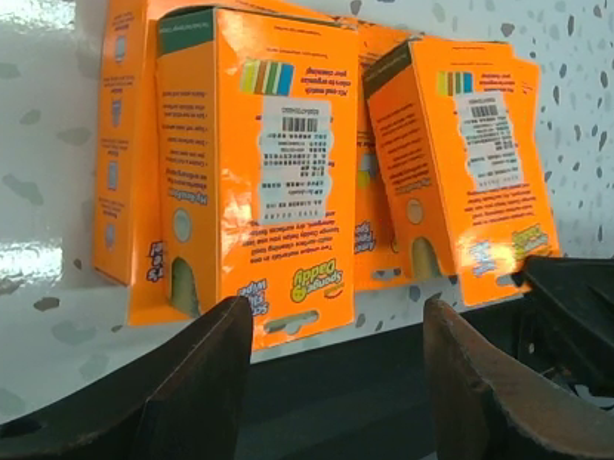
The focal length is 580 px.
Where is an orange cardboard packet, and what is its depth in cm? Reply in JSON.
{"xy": [451, 104], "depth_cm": 28.7}
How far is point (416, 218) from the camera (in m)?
0.299
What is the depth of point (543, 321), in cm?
29.9
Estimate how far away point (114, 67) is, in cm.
24.8
